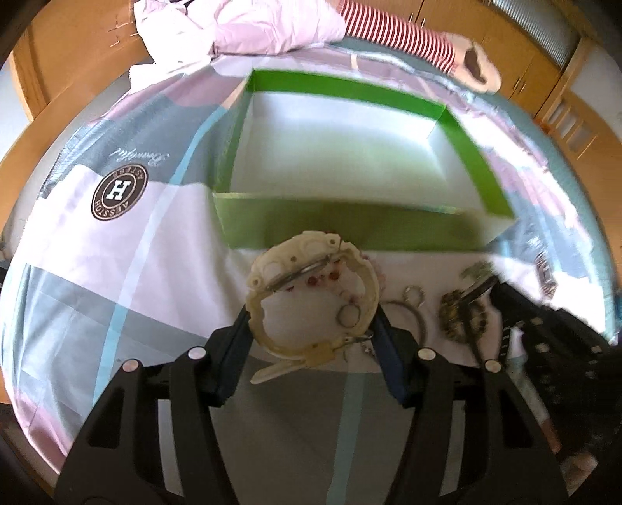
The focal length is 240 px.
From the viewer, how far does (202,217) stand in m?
0.198

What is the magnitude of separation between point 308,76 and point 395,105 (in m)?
0.122

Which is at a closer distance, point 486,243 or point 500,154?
point 486,243

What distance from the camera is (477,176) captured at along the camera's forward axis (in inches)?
8.88

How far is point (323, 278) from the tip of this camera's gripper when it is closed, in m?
0.063

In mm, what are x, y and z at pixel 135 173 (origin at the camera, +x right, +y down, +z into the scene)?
(-200, -85, 211)

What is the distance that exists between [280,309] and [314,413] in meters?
0.085

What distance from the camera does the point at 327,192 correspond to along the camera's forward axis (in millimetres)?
233

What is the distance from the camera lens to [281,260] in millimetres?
99

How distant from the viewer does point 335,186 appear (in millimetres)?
239

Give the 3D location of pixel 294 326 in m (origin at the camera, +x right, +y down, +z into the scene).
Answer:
(-0.012, 0.059, 0.172)

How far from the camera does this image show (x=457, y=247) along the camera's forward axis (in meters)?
0.217

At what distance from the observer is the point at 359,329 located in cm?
10.9

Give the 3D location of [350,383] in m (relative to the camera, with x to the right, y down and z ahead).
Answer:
(0.030, 0.103, 0.157)

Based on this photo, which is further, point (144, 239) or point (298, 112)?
point (298, 112)

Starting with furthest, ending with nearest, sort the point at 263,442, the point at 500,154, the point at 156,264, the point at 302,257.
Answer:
the point at 500,154 → the point at 156,264 → the point at 263,442 → the point at 302,257

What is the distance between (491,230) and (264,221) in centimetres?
21.4

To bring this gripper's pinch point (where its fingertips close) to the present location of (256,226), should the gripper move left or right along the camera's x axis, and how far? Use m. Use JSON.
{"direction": "left", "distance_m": 0.037}

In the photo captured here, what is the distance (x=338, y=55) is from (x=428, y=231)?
0.551 m

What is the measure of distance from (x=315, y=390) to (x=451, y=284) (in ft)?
0.535

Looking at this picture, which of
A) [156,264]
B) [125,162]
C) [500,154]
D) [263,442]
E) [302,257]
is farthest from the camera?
[500,154]

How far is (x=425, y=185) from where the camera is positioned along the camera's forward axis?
0.874 feet

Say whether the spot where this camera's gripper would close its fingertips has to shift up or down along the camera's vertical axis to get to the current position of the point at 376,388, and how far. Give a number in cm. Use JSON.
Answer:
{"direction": "down", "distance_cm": 7.5}

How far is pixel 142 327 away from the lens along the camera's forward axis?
148 millimetres

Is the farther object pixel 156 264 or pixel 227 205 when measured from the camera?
pixel 156 264

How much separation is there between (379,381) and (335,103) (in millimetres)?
310

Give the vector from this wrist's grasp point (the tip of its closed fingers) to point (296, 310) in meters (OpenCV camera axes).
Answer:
(-0.011, 0.013, 0.047)
